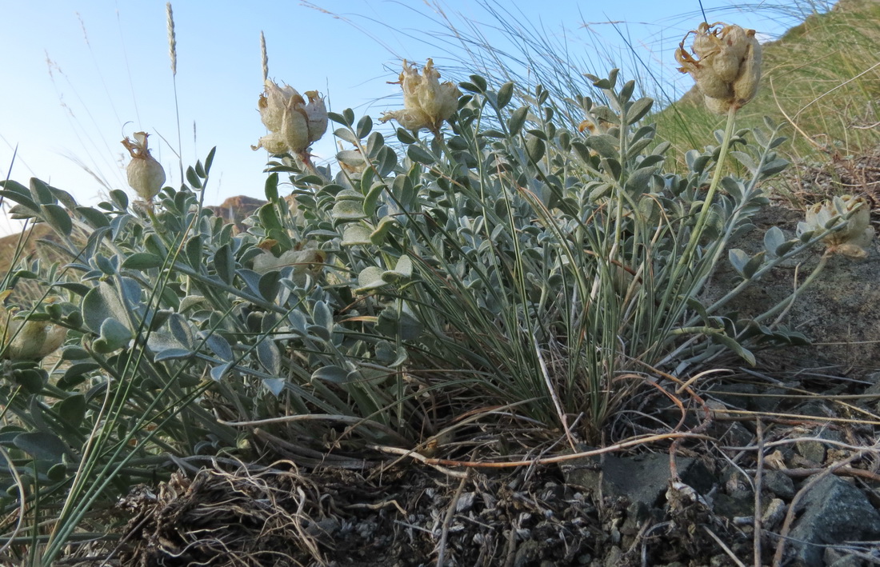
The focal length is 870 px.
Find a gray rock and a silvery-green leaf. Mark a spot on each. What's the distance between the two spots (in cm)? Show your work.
Gray rock: at (636, 477), depth ≈ 28.8 cm
Silvery-green leaf: at (42, 445), depth ≈ 30.1 cm
Offset across the image ≈ 20.2 cm
Depth offset = 30.1 - 28.8 = 1.3 cm
Distance = √(offset across the image² + depth offset²) = √(20.2² + 1.3²) = 20.2 cm
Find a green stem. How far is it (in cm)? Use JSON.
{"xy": [710, 193], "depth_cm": 31.5}
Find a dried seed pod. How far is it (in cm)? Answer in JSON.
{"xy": [722, 64], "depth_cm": 30.2}
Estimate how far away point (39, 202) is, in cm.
31.8
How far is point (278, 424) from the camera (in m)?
0.327
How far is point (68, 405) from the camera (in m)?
0.309
